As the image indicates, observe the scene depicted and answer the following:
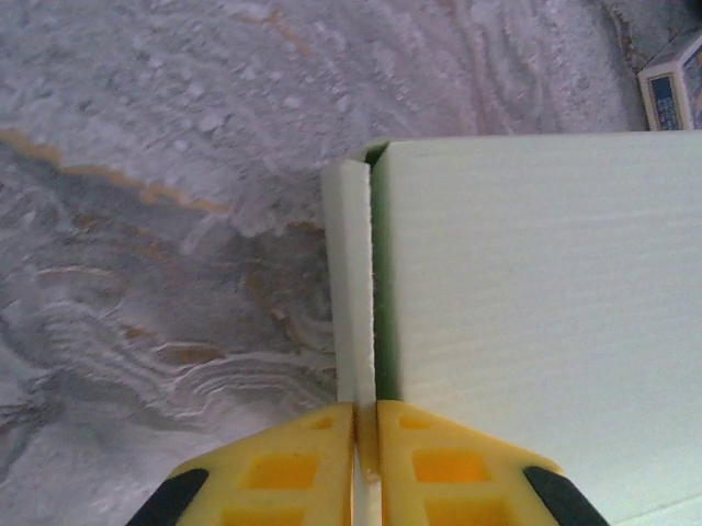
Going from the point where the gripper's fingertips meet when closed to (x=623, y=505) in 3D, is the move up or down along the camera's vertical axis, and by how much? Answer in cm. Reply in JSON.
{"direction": "down", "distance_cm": 4.1}

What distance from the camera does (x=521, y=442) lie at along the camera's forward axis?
0.116m

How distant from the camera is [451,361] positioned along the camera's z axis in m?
0.102

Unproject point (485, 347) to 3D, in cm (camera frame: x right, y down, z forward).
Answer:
(3.2, 2.1, 10.6)

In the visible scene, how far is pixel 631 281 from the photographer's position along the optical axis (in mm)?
122

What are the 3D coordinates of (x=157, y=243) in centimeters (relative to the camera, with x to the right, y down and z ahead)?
(-4.5, -0.5, 9.8)

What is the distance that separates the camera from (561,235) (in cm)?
11.0

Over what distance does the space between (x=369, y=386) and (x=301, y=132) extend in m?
0.068

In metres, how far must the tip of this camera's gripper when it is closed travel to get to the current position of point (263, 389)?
0.034

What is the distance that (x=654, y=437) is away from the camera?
13.4 centimetres

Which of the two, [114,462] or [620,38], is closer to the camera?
[114,462]

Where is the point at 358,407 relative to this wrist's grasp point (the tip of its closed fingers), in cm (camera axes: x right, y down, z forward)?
(-0.1, -0.4, 0.0)

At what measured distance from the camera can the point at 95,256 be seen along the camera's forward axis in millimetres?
91

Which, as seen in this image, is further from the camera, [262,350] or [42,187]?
[262,350]

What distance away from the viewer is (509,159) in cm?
10.2

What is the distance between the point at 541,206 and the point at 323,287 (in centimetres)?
6.1

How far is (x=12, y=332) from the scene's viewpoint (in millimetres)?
84

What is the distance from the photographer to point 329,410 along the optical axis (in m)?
0.084

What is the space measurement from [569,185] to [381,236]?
0.175 ft

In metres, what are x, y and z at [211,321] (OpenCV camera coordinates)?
(-0.036, 0.014, 0.106)

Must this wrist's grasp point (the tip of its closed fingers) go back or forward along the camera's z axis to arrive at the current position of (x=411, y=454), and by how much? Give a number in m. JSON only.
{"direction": "back", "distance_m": 0.025}

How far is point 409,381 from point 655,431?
0.093 m

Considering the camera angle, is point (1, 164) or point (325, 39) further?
point (325, 39)

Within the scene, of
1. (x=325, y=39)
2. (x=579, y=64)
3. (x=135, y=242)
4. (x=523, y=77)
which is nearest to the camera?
(x=135, y=242)

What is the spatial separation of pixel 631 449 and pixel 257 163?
0.139 m

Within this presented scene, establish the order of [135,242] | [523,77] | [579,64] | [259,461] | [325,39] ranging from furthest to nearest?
[579,64] > [523,77] > [325,39] > [135,242] > [259,461]

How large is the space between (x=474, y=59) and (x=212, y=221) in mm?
107
